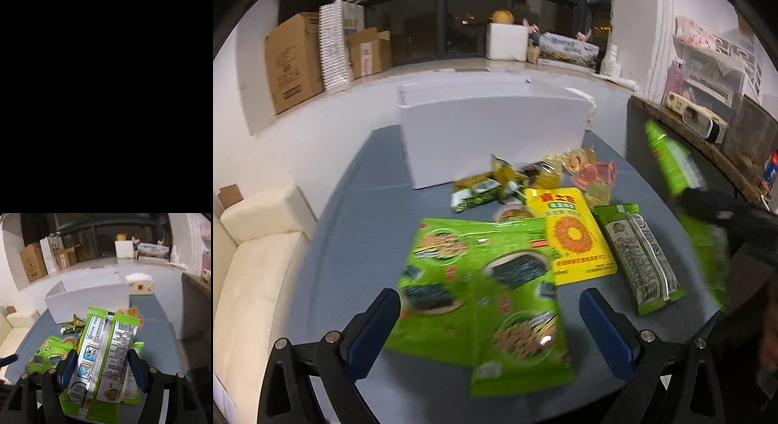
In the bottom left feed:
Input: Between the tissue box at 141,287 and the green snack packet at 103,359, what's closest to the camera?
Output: the green snack packet
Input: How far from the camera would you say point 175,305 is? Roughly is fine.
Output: about 625mm
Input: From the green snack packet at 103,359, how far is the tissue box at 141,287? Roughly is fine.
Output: about 415mm
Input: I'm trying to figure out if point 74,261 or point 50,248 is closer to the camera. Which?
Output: point 50,248
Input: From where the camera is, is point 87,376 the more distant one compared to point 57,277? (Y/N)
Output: N
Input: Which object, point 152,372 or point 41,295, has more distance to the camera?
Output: point 41,295
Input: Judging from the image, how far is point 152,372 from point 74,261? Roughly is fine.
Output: about 1133mm
